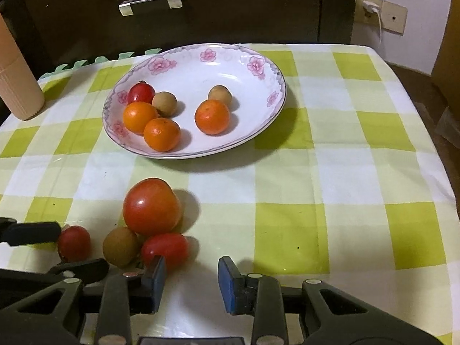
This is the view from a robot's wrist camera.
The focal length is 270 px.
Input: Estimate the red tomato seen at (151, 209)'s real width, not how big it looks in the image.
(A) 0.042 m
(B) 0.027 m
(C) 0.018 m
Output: A
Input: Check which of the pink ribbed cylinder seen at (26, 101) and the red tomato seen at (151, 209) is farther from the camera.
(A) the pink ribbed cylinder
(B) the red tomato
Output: A
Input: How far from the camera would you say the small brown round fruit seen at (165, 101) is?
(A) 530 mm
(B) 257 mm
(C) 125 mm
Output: B
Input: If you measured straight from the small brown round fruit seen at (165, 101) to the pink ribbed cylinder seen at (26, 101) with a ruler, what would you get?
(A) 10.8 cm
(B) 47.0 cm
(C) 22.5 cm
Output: C
